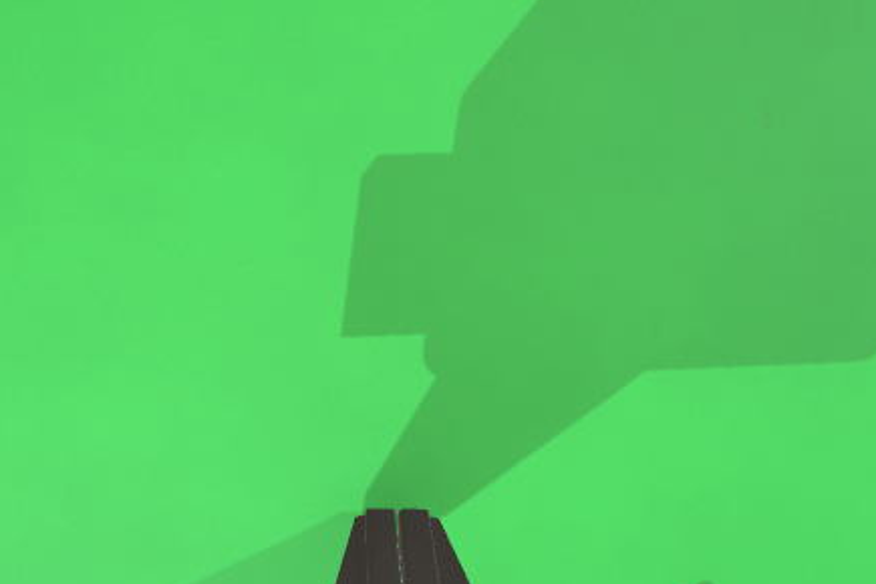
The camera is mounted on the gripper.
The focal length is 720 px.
**Question:** pointing at pixel (723, 355): required horizontal and vertical move
Measure in millimetres. Answer in JSON. Count left and down as positive.
**Answer:** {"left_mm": -62, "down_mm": -28}

**Question:** Determine if pixel (595, 429) is positioned left of the end effector. Answer in JSON.
**Answer:** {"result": false}

**Question:** Give the lateral move that would center the gripper on pixel (331, 103). Measure in millimetres. Answer in JSON. Positive means left.
**Answer:** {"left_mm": 12}

**Question:** Gripper vs pixel (595, 429) in the camera picture: move up or move down to point straight at it? Answer in JSON.
**Answer:** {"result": "up"}

